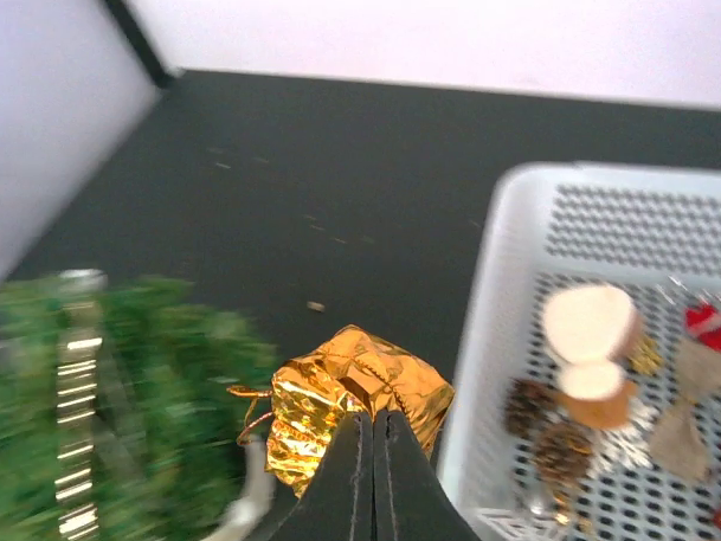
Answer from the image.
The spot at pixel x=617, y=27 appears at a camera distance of 51.2 cm.
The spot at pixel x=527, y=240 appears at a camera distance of 43.0 cm.
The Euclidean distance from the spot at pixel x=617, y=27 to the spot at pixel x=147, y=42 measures 71.3 cm.
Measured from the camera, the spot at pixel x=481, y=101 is 62.3 cm away.
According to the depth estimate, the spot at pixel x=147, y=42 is 78.5 cm from the camera.
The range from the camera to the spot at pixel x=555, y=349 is 39.7 cm.
